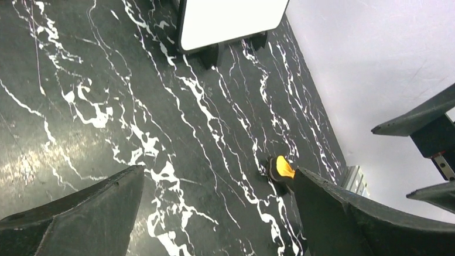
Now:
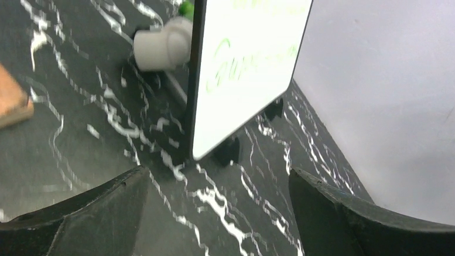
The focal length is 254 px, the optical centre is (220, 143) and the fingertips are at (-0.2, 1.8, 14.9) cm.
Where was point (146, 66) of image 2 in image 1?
out of view
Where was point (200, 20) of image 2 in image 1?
out of view
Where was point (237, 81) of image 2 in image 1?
out of view
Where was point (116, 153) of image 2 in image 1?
[128, 33]
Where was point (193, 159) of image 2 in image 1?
[181, 48]
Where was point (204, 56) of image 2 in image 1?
out of view
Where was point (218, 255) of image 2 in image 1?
[191, 120]
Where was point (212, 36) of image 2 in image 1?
out of view
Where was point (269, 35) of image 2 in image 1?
out of view
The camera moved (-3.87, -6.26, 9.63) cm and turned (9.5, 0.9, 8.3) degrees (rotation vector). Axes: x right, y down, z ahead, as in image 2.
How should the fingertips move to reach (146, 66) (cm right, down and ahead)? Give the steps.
Match in image 1: out of view, so can't triangulate
Estimated depth ≈ 22.7 cm
Right of the camera = (x - centre x) · depth / focal length = (146 - 220) · 22.7 / 254 = -6.6 cm
Down from the camera = (y - centre y) · depth / focal length = (66 - 143) · 22.7 / 254 = -6.9 cm
Offset = (right, down, depth) - fingertips = (-6.6, -6.9, 22.7) - (-0.2, 1.8, 14.9) = (-6.4, -8.7, 7.8) cm
Would closing now pinch that exact spot? no
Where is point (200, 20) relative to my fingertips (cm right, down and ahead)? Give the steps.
Match in image 1: out of view, so can't triangulate
Estimated depth ≈ 14.5 cm
Right of the camera = (x - centre x) · depth / focal length = (200 - 220) · 14.5 / 254 = -1.1 cm
Down from the camera = (y - centre y) · depth / focal length = (20 - 143) · 14.5 / 254 = -7.0 cm
Offset = (right, down, depth) - fingertips = (-1.1, -7.0, 14.5) - (-0.2, 1.8, 14.9) = (-0.9, -8.8, -0.4) cm
Would closing now pinch that exact spot? no
